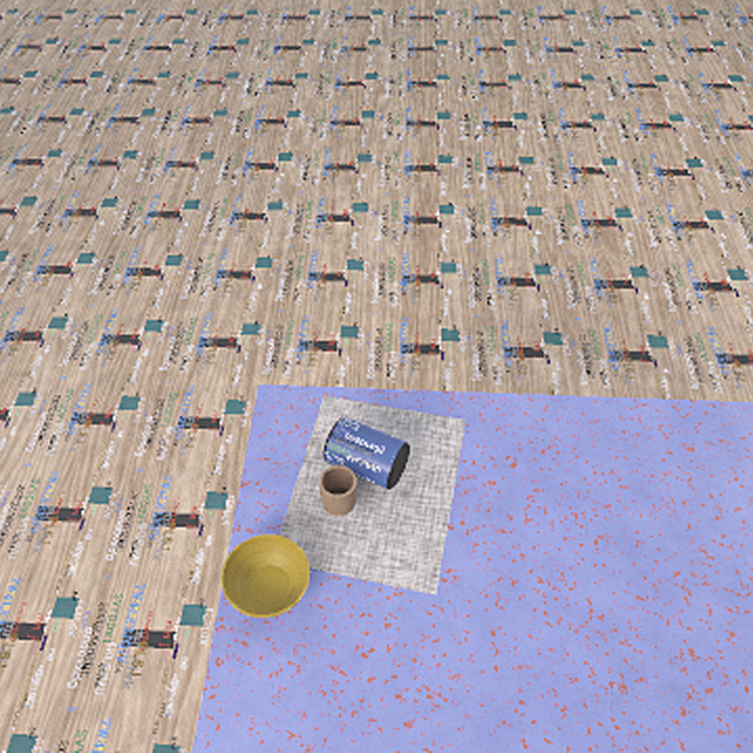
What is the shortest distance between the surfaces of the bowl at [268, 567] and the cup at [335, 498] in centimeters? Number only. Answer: 7.9
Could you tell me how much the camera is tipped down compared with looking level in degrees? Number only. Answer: 50
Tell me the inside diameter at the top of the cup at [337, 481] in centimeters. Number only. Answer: 4.5
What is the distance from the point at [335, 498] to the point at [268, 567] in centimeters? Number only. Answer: 13.1
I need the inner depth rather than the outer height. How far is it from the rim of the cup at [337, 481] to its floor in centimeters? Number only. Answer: 5.0
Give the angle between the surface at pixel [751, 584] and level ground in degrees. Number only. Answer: 0
